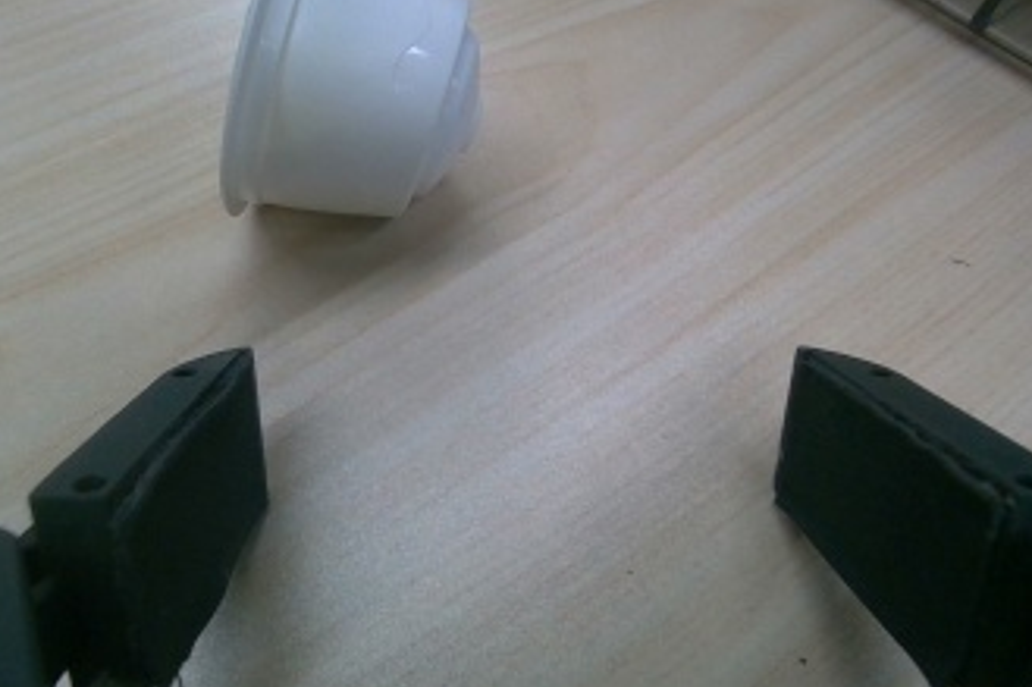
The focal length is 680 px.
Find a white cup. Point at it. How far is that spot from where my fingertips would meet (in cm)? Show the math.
Where the fingertips would meet: pixel (513, 390), depth ≈ 11.4 cm
White cup: pixel (346, 86), depth ≈ 9.8 cm
Ahead = object depth - fingertip depth = 9.8 - 11.4 = -1.6 cm
Right of the fingertips ≈ -2.5 cm
Down from the fingertips ≈ -4.5 cm
Total distance = √(ahead² + right² + down²) = √((-1.6)² + (-2.5)² + (-4.5)²) = 5.4 cm
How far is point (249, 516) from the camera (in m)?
0.10
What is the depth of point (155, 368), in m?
0.12
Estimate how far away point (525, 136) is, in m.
0.14
